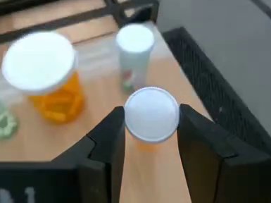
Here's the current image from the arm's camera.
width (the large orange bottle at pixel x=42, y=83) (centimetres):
3.8
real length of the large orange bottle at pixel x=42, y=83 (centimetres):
7.1
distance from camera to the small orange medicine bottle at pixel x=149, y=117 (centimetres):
10.2
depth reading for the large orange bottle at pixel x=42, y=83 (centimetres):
13.0
